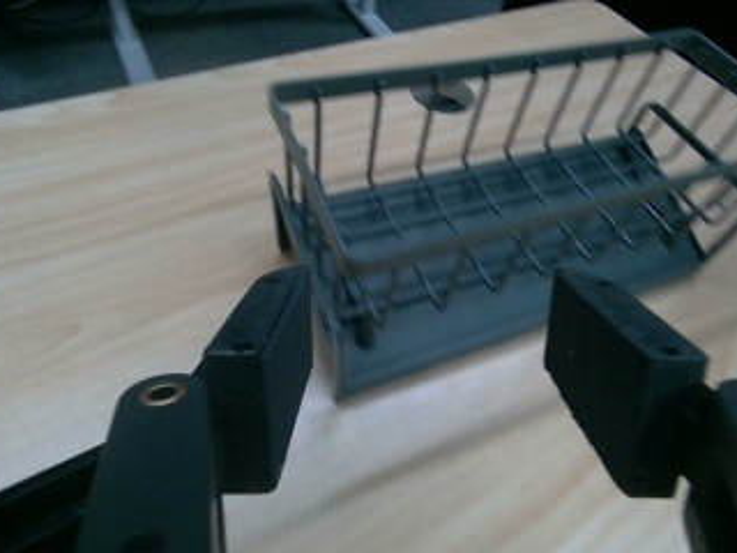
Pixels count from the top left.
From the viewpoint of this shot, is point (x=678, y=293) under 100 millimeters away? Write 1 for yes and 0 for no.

0

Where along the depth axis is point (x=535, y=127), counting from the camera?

365 millimeters

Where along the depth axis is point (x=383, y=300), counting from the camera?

223 millimeters

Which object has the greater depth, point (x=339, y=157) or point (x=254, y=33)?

Point (x=254, y=33)

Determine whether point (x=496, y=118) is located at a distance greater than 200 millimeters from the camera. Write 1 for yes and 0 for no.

1

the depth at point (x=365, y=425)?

223 millimeters

